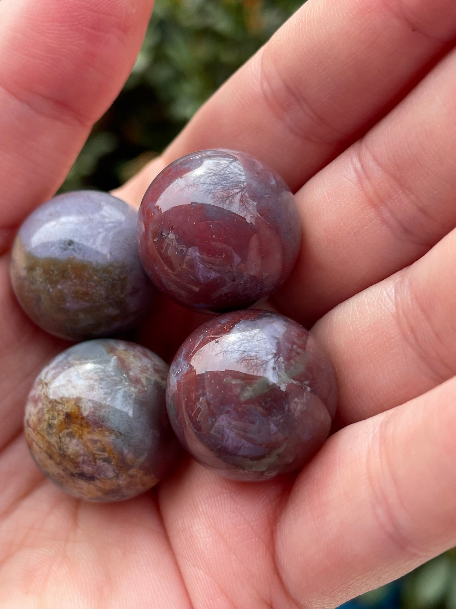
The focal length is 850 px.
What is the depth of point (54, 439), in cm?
11.7
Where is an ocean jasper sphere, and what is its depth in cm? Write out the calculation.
Pixel: (251, 394)
Opposite edges: (197, 330), (306, 460)
Size in pixels = √((306 - 197)² + (460 - 330)²) = 170 px
True size ≈ 2.2 cm
Distance = focal length · true size / size in pixels = 850 · 2.2 / 170 = 11.0 cm
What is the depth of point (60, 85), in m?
0.13
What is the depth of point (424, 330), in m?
0.11
